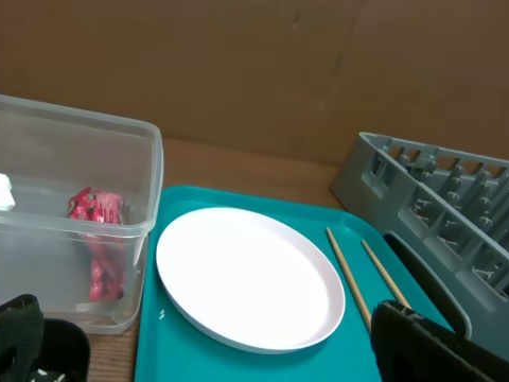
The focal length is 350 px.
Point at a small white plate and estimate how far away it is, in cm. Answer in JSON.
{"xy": [251, 279], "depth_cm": 34.3}
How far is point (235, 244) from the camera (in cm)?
38.3
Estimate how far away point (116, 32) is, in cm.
51.5
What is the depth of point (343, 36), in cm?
55.6
